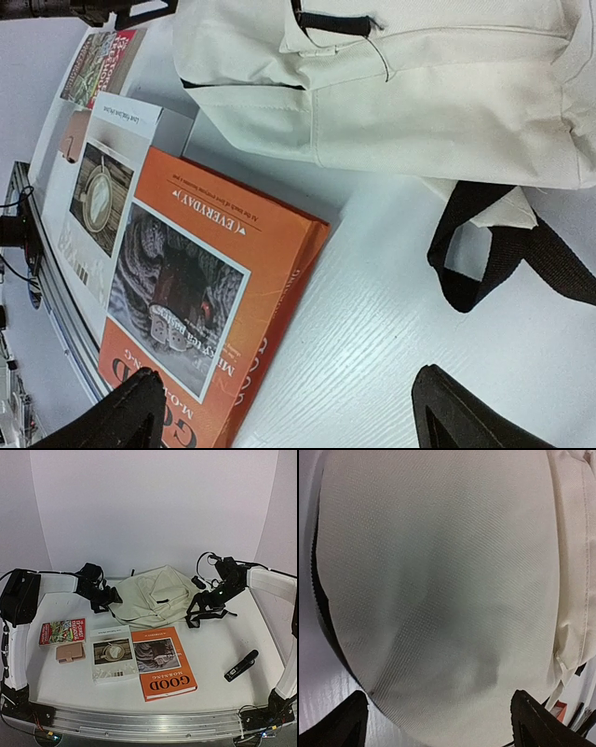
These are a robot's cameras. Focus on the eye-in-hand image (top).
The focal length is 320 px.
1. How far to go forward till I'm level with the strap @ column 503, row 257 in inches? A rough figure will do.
3 in
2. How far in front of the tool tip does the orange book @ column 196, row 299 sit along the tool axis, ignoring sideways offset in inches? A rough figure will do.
5 in
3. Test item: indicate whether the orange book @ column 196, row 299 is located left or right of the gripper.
Left
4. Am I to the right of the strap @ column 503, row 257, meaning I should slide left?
No
